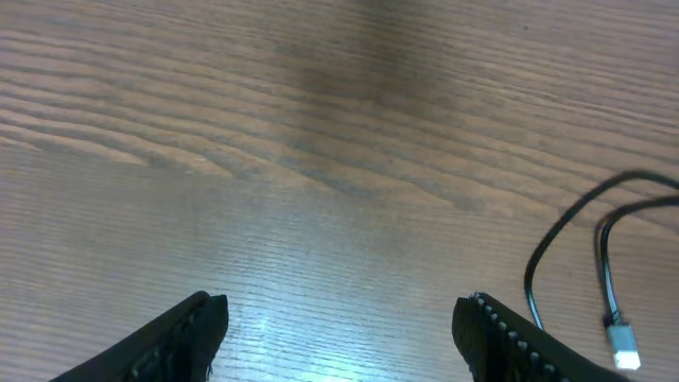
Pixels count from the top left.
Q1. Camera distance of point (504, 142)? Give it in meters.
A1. 0.255

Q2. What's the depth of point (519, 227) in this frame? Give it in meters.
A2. 0.253

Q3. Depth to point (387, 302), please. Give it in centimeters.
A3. 24.8

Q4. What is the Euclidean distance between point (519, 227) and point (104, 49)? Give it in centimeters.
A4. 32.7

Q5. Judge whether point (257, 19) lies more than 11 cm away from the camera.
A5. yep

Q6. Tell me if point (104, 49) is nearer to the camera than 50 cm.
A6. yep

